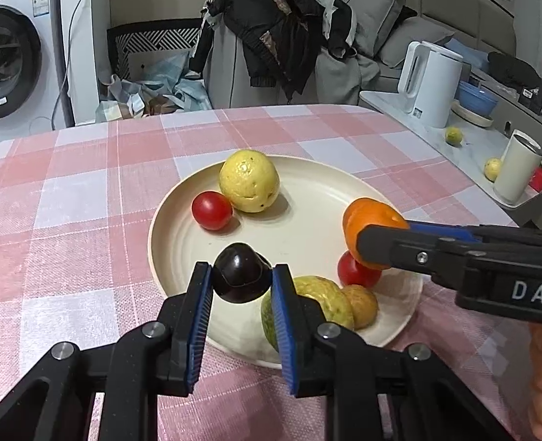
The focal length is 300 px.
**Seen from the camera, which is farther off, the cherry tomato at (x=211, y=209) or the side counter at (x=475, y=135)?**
The side counter.

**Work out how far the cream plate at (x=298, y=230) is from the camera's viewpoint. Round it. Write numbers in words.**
Twenty-four centimetres.

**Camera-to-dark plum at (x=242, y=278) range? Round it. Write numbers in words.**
Eleven centimetres.

